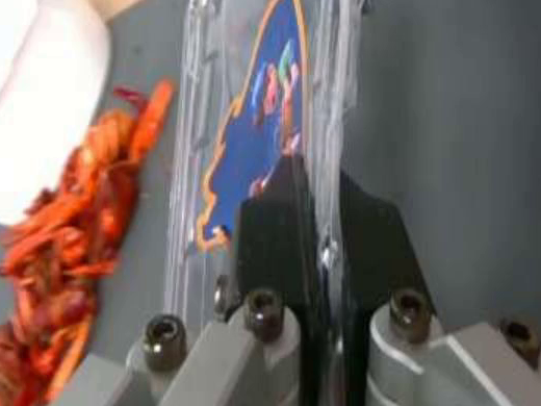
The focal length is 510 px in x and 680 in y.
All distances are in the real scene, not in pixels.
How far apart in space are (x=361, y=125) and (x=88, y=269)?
0.689 ft

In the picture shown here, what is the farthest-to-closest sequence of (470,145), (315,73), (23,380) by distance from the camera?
1. (23,380)
2. (470,145)
3. (315,73)

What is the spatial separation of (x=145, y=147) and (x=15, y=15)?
0.936 ft

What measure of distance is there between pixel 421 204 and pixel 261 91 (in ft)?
0.29

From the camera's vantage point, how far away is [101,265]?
35.1cm

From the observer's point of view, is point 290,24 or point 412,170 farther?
point 412,170

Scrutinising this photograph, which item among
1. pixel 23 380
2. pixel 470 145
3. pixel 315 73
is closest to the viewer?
pixel 315 73

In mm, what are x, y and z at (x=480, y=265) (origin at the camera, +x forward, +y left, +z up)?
(184, -76, -17)

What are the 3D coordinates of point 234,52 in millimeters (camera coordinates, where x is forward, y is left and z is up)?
(169, 12, 38)

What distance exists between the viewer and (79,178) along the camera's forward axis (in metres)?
0.38

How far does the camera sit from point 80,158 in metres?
0.38

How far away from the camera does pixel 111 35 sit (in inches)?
20.57

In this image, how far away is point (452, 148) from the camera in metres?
0.21

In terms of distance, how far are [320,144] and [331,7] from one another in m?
0.03

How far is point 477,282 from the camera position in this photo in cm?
18.3

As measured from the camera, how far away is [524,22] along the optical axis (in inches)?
8.08

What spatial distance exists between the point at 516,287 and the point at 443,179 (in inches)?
1.79

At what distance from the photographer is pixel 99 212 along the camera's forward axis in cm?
35.1

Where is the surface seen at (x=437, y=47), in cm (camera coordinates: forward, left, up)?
(23.1, -7.7, 5.4)

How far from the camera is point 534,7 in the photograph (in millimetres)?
205

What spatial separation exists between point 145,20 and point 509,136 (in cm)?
37.4

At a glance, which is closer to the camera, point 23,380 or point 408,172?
point 408,172

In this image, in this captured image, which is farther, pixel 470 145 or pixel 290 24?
pixel 470 145
